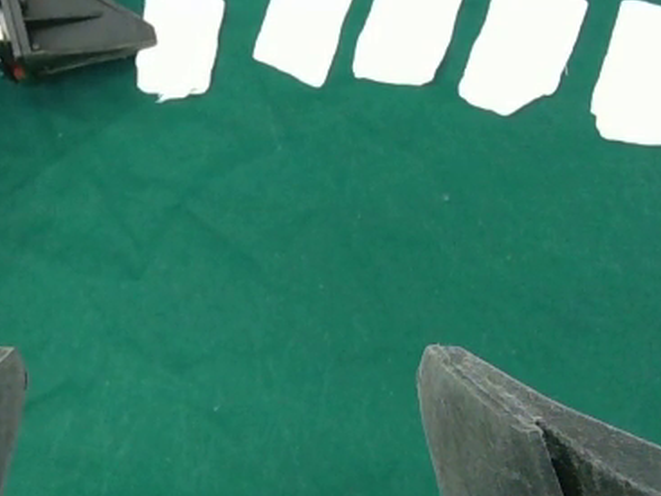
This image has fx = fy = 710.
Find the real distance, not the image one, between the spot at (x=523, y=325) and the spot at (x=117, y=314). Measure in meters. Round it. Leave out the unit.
0.23
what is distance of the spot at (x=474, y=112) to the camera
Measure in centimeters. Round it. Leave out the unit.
39
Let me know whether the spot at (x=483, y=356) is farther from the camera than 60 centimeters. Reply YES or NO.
NO
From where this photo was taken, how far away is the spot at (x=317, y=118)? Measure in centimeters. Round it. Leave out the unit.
41
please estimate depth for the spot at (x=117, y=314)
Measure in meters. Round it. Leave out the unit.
0.41
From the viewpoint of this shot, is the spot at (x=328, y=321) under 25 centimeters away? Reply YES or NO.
NO
